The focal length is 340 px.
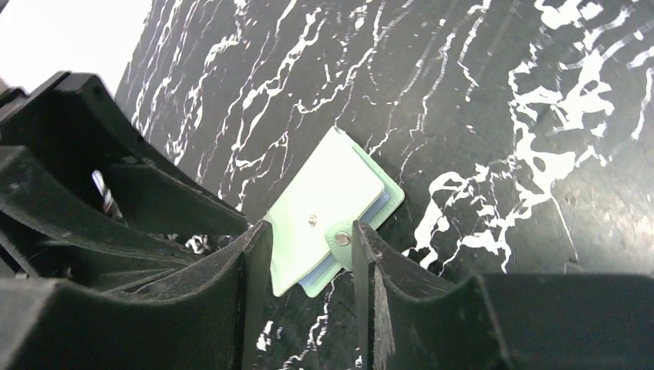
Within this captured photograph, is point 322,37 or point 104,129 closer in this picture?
point 104,129

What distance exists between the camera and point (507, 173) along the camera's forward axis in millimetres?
182

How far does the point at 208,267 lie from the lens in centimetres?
9.1

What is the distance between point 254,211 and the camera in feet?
0.989

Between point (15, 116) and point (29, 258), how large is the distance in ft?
0.190

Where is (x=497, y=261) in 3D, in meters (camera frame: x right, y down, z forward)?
(0.090, 0.039, 0.178)

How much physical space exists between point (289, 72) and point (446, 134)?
162 millimetres

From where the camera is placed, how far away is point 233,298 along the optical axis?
83 mm

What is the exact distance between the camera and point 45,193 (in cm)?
12.7

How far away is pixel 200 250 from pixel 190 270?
27.5 centimetres

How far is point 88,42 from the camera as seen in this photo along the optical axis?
0.551 meters

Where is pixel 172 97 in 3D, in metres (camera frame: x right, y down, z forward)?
(-0.203, -0.119, 0.434)

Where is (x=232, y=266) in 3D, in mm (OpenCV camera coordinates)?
(-26, 21, 90)

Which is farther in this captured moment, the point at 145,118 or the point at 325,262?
the point at 145,118

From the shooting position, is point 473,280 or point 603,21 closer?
point 473,280

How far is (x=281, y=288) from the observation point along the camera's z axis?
236mm

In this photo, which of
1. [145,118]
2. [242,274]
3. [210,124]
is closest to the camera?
[242,274]

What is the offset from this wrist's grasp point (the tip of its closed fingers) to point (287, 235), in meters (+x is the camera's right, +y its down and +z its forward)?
(-0.021, 0.016, 0.091)

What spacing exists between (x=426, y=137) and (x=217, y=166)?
0.727ft

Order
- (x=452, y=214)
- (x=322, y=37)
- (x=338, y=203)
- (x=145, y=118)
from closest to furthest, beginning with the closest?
(x=452, y=214) → (x=338, y=203) → (x=322, y=37) → (x=145, y=118)

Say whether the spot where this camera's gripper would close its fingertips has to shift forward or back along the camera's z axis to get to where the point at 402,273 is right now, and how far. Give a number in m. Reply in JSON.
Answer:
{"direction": "back", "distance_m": 0.065}

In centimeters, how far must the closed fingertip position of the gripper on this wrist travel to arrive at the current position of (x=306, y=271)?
8.4

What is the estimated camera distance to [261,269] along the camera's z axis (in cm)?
11.7

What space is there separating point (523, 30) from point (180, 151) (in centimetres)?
36.0

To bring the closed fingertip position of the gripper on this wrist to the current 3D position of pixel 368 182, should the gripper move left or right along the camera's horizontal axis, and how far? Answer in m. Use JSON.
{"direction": "right", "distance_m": 0.033}

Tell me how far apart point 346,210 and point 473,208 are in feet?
0.243

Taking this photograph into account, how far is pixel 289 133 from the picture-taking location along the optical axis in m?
0.290
